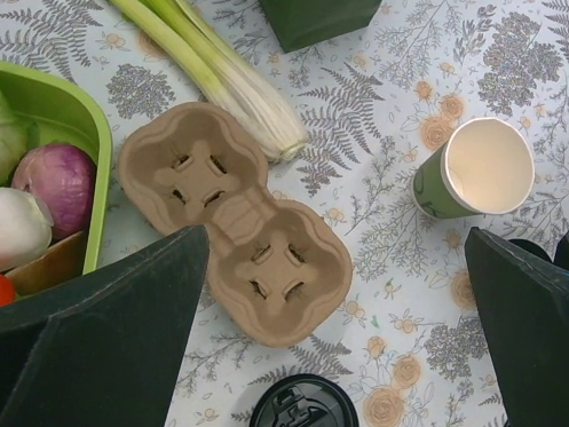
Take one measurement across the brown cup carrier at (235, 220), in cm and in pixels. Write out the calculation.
Physical size ≈ 21.1 cm
Edge pixels: (150, 122), (322, 320)
Size in pixels = sqrt((322 - 150)^2 + (320 - 122)^2) = 262 px
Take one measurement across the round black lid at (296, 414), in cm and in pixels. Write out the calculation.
Physical size ≈ 9.0 cm
Edge pixels: (252, 414), (356, 414)
Size in pixels = 356 - 252 = 104 px
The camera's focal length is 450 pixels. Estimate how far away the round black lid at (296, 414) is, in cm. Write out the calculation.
Depth = focal length * physical size / size in pixels = 450 * 9.0 / 104 = 38.9 cm
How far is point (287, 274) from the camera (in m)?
0.404
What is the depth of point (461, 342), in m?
0.459
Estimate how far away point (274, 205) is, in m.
0.377
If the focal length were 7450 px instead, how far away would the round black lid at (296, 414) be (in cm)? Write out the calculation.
Depth = focal length * physical size / size in pixels = 7450 * 9.0 / 104 = 644.7 cm
